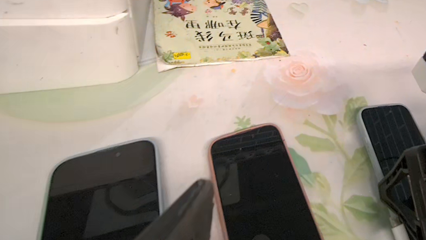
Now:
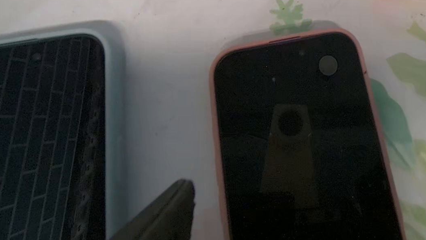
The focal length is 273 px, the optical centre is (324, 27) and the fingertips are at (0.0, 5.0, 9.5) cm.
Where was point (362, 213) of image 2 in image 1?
[291, 206]
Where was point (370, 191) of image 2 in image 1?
[292, 192]
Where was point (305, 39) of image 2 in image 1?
[253, 129]
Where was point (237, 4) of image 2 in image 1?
[216, 121]
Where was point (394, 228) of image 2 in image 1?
[308, 212]
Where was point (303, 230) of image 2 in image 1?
[261, 218]
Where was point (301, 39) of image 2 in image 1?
[252, 130]
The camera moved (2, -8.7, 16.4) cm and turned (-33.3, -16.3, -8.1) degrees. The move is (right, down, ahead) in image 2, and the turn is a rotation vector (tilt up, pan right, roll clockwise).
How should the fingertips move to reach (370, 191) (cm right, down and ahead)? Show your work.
Match in image 1: (292, 192)
Lens distortion: small
Corrected for the turn = (292, 192) rotated by (33.3, 16.3, 8.1) degrees = (362, 16)
Disparity in y = 16 − 191 = -175 px
Pixels from centre = 16 − 27 = -11 px
Depth = (focal length × move down − pixels from centre × move ahead) / disparity = (273 × (-8.7) − (-11) × 16.4) / (-175) = (-2375.1 − (-180.4)) / (-175) = -2194.7 / (-175) = 12.5 cm
Right of the camera ≈ 2.1 cm
Down from the camera ≈ 6.9 cm
Offset = (right, down, depth) − fingertips = (2.1, 6.9, 12.5) − (0.0, 5.0, 9.5) = (2.1, 1.9, 3.0) cm
Is that point where the fingertips would close? no
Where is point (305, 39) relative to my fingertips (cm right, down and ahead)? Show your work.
Match in image 1: (253, 129)
Lens distortion: small, but non-square pixels can throw off triangulation
Estimated depth ≈ 13.6 cm
Right of the camera = (x − centre x) × depth / focal length = (305 − 324) × 13.6 / 273 = -0.9 cm
Down from the camera = (y − centre y) × depth / focal length = (39 − 27) × 13.6 / 273 = 0.6 cm
Offset = (right, down, depth) − fingertips = (-0.9, 0.6, 13.6) − (0.0, 5.0, 9.5) = (-0.9, -4.4, 4.1) cm
Is that point where the fingertips would close? no
